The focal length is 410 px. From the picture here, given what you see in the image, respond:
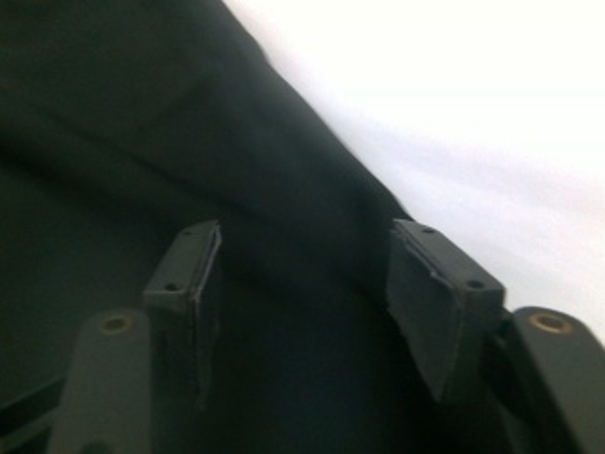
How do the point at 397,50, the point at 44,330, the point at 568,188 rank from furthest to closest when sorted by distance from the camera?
the point at 397,50, the point at 568,188, the point at 44,330

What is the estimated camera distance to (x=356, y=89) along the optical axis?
0.179 m

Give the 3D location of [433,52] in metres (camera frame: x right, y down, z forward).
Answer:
(0.058, -0.078, 0.187)

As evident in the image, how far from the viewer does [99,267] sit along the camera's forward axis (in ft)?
0.436

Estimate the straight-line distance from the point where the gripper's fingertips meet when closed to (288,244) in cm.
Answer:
2.7

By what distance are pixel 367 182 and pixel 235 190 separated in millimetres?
50

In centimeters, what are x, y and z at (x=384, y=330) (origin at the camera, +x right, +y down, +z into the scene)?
(2.2, 2.8, 11.4)

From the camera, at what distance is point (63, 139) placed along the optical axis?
0.169 meters

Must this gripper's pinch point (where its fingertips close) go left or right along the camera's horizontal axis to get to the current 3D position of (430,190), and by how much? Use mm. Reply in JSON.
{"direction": "right", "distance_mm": 47}

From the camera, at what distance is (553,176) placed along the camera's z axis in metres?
0.154

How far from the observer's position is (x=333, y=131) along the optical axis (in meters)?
0.170

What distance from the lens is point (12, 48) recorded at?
0.194 metres

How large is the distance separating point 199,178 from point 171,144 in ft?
0.077

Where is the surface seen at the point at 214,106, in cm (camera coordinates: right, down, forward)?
(-4.0, -5.4, 18.3)

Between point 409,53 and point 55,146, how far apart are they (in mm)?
160

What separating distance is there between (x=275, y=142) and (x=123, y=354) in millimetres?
127

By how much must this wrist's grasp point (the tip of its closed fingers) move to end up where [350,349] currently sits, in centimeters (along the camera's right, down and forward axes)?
(1.3, 2.6, -0.2)

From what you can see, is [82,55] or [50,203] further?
[82,55]

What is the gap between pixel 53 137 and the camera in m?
0.169

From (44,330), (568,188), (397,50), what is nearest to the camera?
(44,330)

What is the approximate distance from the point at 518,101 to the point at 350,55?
72mm

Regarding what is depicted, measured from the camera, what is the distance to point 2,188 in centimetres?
15.6

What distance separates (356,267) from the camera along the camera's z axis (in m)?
0.131

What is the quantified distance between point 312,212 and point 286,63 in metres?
0.083

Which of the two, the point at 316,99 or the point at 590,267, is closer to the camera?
the point at 590,267

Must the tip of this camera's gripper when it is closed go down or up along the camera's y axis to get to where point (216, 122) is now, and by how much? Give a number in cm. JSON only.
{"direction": "up", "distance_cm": 5.2}

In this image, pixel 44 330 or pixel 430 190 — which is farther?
pixel 430 190
